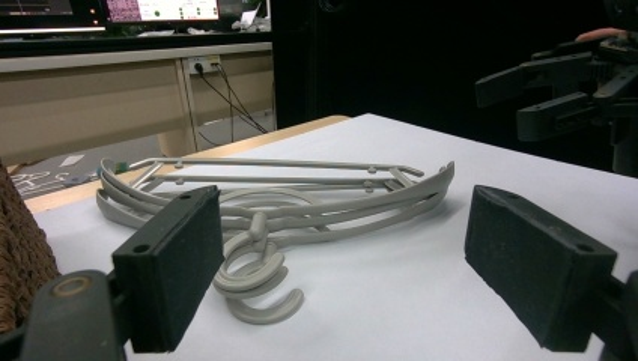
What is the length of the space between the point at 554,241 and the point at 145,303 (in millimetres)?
85

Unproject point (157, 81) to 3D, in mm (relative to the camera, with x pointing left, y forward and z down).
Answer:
(731, 1463, -445)

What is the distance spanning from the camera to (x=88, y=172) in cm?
183.2

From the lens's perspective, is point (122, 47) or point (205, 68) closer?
point (122, 47)

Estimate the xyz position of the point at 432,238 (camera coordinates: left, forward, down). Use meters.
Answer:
(-0.116, 0.334, 0.059)

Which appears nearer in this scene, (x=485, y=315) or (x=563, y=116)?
(x=563, y=116)

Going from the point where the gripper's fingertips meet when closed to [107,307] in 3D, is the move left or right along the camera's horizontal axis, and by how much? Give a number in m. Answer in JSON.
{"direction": "left", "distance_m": 0.044}

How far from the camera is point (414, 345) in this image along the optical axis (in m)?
0.227

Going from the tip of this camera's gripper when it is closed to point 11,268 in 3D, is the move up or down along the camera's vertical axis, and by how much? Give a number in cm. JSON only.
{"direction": "down", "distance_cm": 3.0}

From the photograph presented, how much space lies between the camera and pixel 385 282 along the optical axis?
28.1 cm

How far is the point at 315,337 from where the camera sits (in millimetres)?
233

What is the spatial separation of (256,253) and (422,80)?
3.221 ft

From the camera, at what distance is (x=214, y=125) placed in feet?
5.758

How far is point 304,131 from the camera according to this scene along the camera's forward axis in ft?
2.192

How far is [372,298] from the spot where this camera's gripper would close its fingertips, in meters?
0.178

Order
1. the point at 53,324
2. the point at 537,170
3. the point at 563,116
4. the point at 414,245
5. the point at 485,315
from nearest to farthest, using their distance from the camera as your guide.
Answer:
the point at 53,324 < the point at 563,116 < the point at 485,315 < the point at 414,245 < the point at 537,170

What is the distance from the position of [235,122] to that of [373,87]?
0.867m

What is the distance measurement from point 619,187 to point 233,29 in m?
1.882

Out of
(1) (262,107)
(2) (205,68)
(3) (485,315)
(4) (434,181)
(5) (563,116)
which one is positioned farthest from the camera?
(1) (262,107)

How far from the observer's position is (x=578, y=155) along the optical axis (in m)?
0.806

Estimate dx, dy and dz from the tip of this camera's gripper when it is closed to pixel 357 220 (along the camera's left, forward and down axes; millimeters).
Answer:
(-33, 249, 37)

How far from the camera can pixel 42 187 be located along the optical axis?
1.691m

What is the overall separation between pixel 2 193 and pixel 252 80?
1.660 meters

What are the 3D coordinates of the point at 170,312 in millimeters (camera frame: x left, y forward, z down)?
(31, 68, 27)

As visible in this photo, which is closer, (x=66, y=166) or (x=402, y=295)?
(x=402, y=295)

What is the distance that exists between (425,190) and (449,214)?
0.162ft

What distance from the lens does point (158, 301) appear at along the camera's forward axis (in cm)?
6.5
